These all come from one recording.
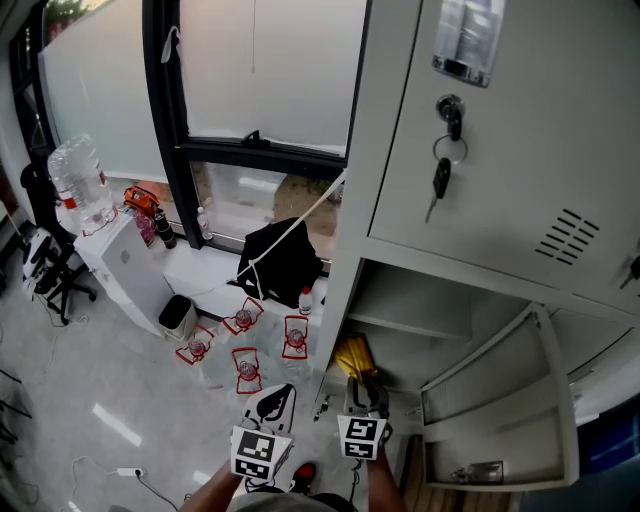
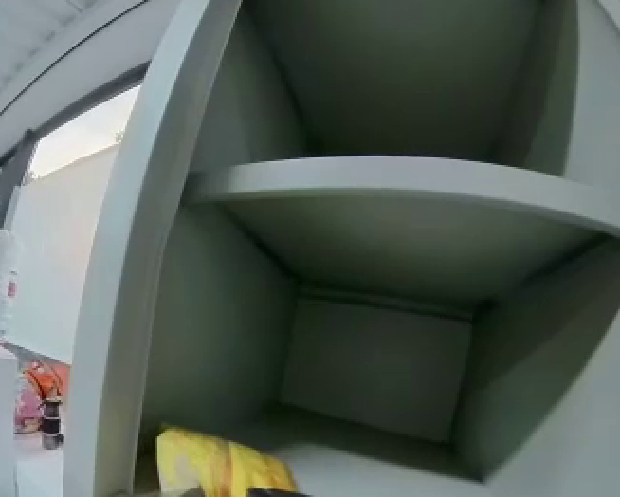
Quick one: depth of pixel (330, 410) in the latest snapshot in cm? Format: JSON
{"answer_cm": 42.5}

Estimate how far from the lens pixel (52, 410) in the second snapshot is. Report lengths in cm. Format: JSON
{"answer_cm": 81.0}

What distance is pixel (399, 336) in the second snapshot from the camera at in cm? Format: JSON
{"answer_cm": 44.8}

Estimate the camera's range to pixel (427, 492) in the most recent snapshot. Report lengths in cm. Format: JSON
{"answer_cm": 19.3}

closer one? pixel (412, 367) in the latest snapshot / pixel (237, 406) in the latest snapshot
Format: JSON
{"answer": "pixel (237, 406) in the latest snapshot"}

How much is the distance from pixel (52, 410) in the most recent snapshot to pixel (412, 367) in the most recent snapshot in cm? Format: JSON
{"answer_cm": 147.7}

